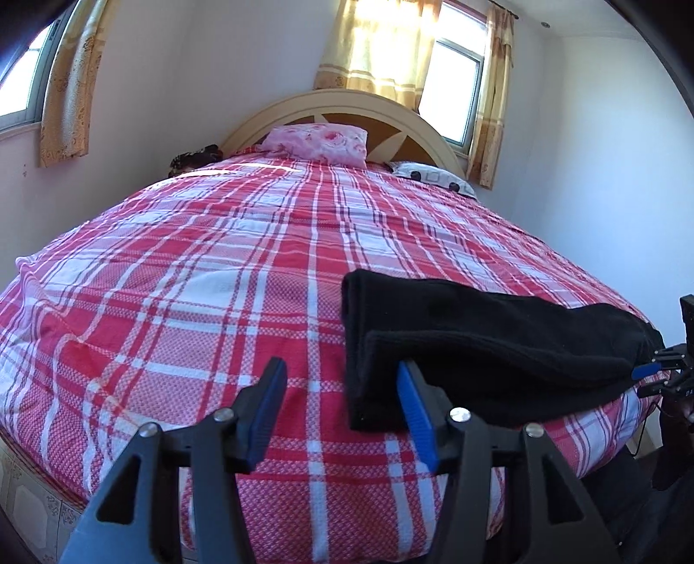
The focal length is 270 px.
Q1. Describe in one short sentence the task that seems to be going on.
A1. A robot seems to be folding or laying out a black garment on a bed.

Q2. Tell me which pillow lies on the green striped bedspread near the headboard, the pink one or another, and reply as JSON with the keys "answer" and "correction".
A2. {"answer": "A pink pillow and a whitish patterned pillow both lie near the headboard.", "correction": "The bedspread is red and white plaid, not green striped."}

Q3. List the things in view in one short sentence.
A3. In view are a bed with a plaid cover, a black garment, pillows, a curved headboard, curtained windows, pale walls and dark gripper parts.

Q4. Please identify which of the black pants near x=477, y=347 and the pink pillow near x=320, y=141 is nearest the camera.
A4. The black pants

